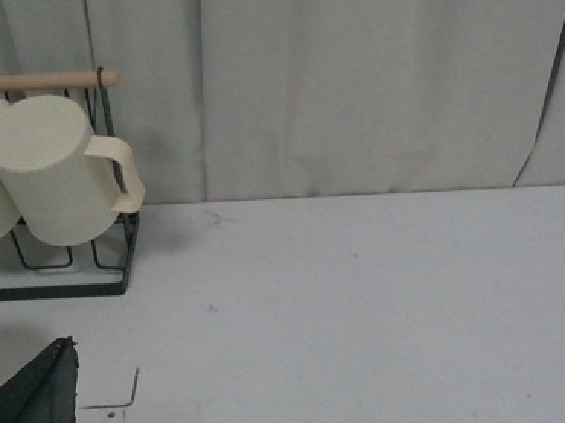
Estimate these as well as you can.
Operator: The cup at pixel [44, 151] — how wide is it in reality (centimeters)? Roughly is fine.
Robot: 8 cm
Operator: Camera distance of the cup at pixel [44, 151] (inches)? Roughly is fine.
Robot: 17 in
